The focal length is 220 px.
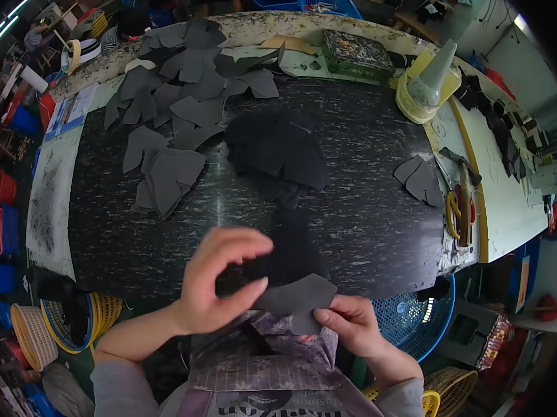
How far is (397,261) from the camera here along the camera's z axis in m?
0.306

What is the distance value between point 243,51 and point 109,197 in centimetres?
41.1

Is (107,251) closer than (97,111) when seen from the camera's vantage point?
Yes

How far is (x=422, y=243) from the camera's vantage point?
313 mm

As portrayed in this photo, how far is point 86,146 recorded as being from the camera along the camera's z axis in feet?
1.006

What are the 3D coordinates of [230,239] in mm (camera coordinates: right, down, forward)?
(-42, 28, 183)

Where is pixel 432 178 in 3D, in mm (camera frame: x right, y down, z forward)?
(298, -59, 330)

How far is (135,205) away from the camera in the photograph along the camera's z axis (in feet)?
0.964

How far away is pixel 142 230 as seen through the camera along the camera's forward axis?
0.292 metres

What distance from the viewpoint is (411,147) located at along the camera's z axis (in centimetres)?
33.8

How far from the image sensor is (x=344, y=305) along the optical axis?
8.46 inches

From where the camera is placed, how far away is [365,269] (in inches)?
11.95

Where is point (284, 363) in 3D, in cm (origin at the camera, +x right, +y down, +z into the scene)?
(1.3, 22.0, 24.7)

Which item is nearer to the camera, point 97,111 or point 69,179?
point 69,179

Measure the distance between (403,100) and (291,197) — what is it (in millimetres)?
301

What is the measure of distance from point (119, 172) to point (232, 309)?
316mm

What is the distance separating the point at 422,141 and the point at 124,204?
1.863 feet

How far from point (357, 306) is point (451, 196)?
331 millimetres

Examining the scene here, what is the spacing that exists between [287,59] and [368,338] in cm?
50.7

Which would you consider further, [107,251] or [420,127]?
[420,127]

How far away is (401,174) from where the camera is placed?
32.7cm
